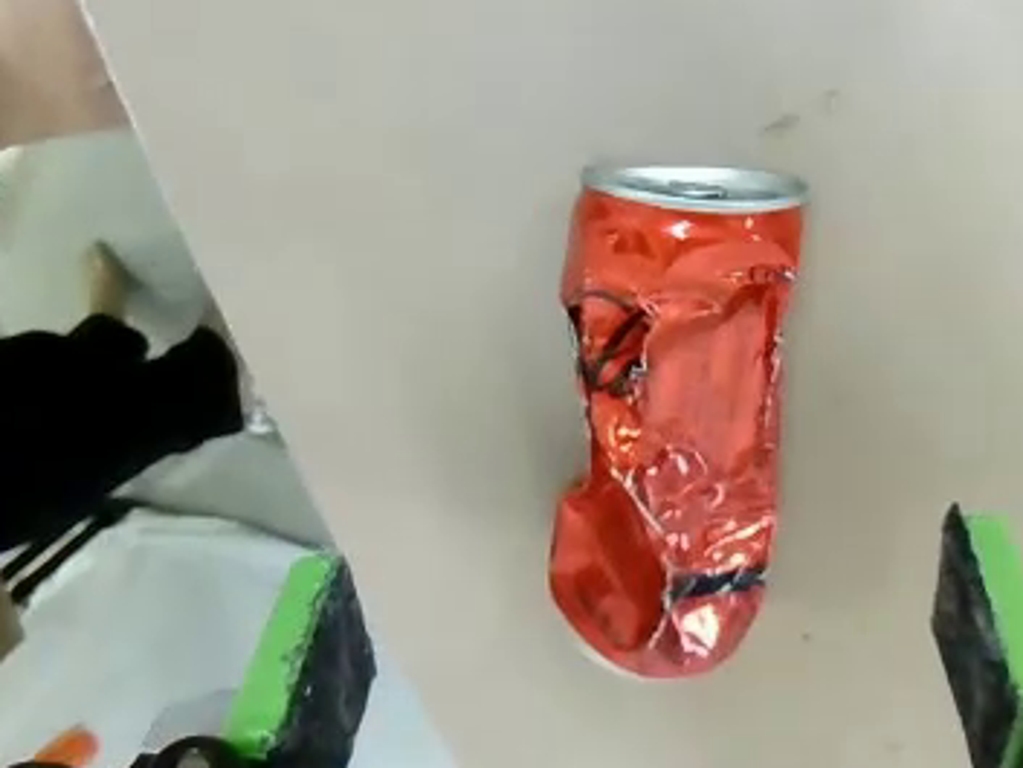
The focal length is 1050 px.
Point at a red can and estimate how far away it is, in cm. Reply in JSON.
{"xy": [679, 282], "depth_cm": 21.3}
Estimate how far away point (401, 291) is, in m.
0.289
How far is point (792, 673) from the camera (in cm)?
28.8
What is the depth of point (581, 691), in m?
0.313
